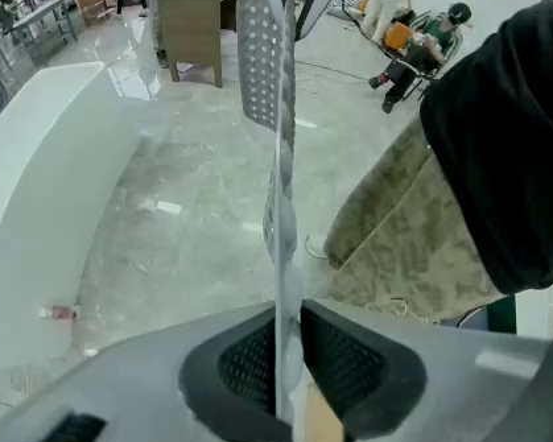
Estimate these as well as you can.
Pixel (228, 195) appears at a camera distance of 1.110 m.
Of the two, pixel (314, 180) and pixel (143, 255), the one nearest the camera is pixel (143, 255).
The distance from the camera to pixel (384, 57) is 2.056 m.
